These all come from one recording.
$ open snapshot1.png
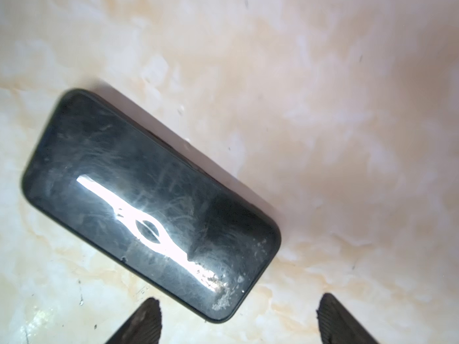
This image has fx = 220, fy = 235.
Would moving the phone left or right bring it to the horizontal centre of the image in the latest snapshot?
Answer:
Right.
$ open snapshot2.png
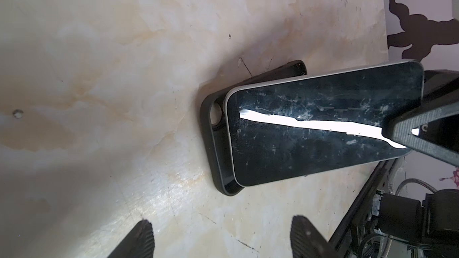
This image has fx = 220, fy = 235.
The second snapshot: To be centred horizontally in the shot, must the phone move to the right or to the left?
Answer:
Left.
